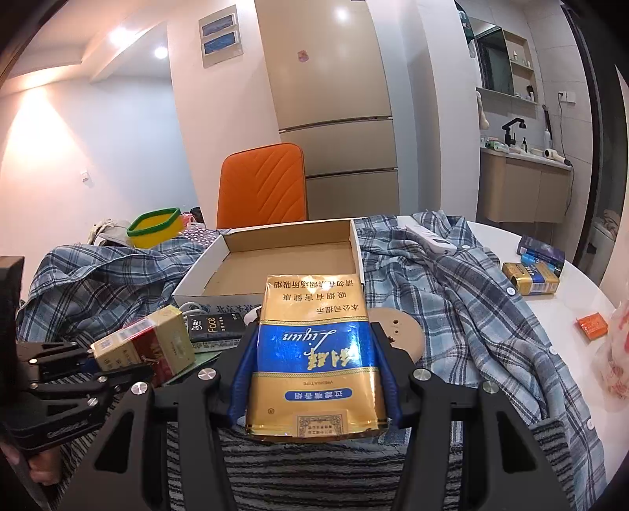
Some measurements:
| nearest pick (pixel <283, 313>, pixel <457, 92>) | pixel <283, 313> |
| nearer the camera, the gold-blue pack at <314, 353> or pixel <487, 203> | gold-blue pack at <314, 353> |
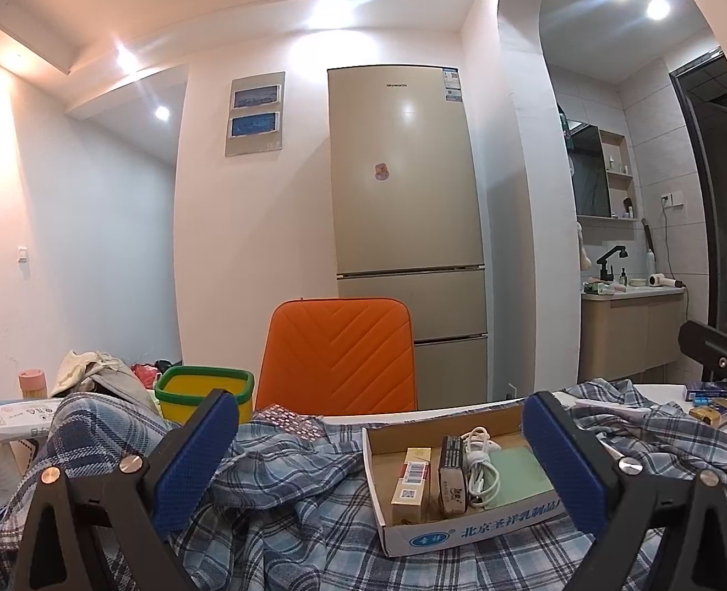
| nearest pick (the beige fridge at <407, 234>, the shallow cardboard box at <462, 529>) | shallow cardboard box |
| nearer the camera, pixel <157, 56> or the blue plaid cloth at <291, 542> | blue plaid cloth at <291, 542> |
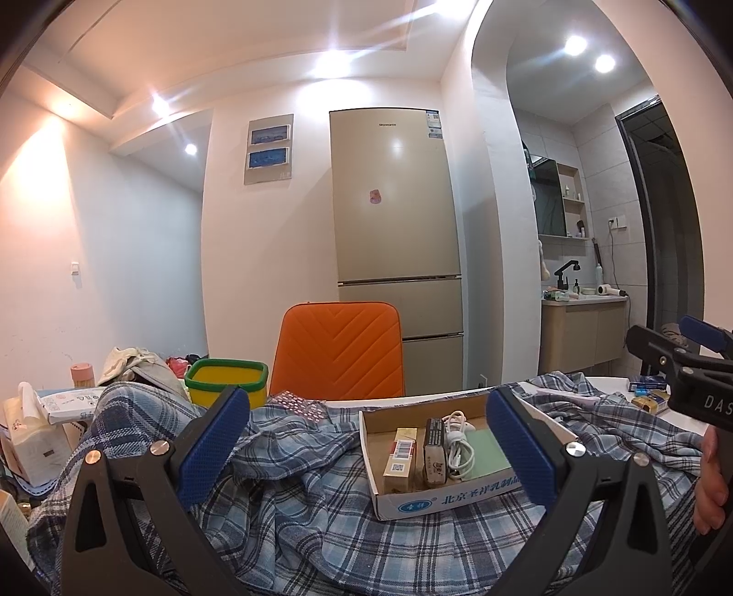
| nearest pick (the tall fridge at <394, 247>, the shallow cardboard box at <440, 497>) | shallow cardboard box |
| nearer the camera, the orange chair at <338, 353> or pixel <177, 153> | orange chair at <338, 353> |
